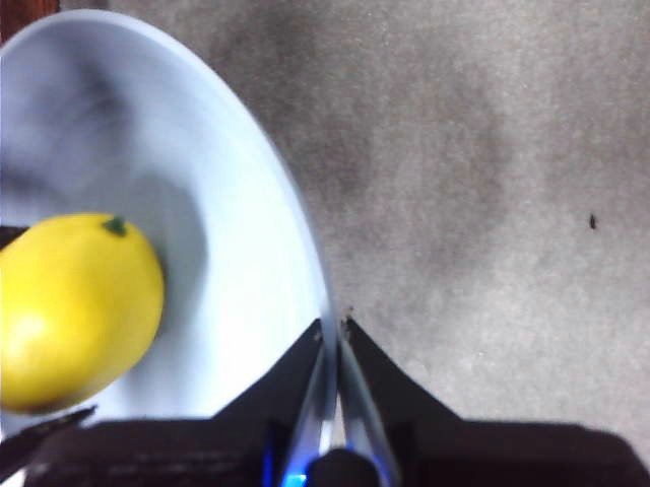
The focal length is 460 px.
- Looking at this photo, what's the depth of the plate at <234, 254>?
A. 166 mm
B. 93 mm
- A
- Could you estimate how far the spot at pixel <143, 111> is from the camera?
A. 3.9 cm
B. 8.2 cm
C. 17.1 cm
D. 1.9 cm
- C
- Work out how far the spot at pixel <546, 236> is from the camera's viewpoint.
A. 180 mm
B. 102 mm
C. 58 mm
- A
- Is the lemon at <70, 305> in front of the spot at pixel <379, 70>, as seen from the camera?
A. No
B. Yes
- B
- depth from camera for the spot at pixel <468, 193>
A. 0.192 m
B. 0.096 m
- A
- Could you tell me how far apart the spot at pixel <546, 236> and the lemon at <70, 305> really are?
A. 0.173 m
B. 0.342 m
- A
